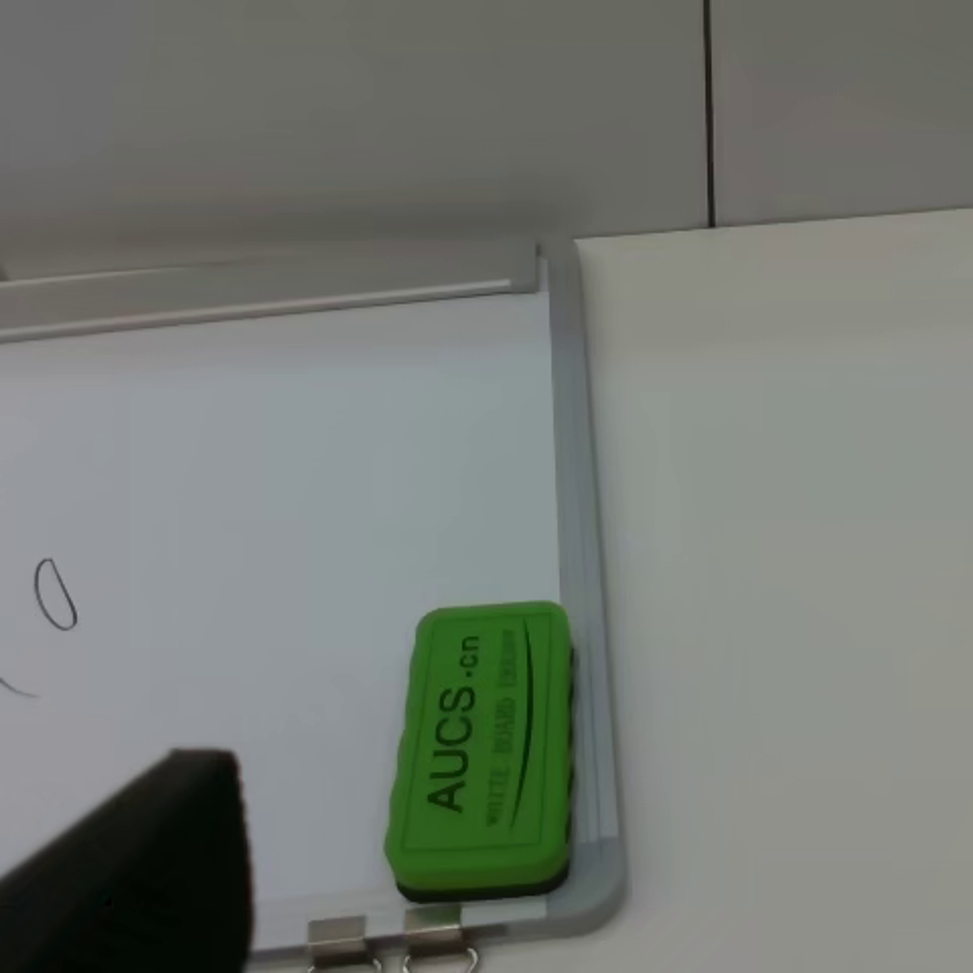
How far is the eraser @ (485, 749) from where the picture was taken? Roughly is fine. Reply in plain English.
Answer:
Along the camera's viewing axis, the eraser @ (485, 749) is 0.42 m out.
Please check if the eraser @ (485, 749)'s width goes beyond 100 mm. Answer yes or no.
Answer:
no
